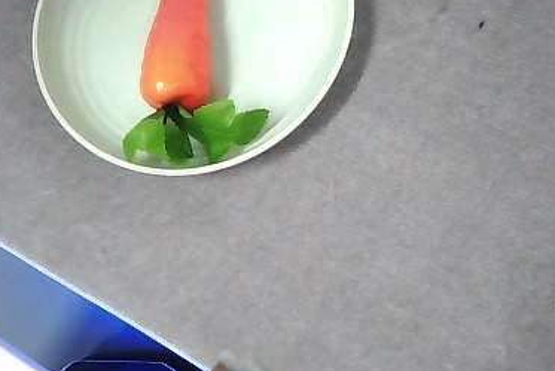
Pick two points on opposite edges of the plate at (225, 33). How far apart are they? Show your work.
True size ≈ 19.7 cm
Edges: (33, 33), (350, 33)
Apparent size = 350 - 33 = 317 px
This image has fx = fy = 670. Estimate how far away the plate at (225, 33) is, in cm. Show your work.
Distance from the camera = focal length × true size / apparent size = 670 × 19.7 / 317 = 41.6 cm
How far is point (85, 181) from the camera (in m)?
0.416
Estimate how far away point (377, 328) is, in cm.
36.3
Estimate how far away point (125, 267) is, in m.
0.398
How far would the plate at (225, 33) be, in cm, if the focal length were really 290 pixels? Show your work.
Distance from the camera = focal length × true size / apparent size = 290 × 19.7 / 317 = 18.0 cm
